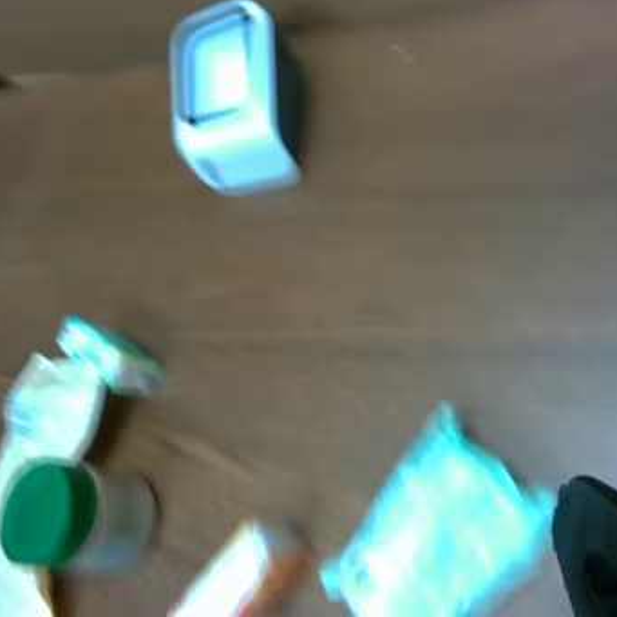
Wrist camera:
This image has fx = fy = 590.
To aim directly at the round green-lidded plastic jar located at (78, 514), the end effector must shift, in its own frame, down.
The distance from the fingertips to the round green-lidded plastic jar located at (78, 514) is 31.0 centimetres.
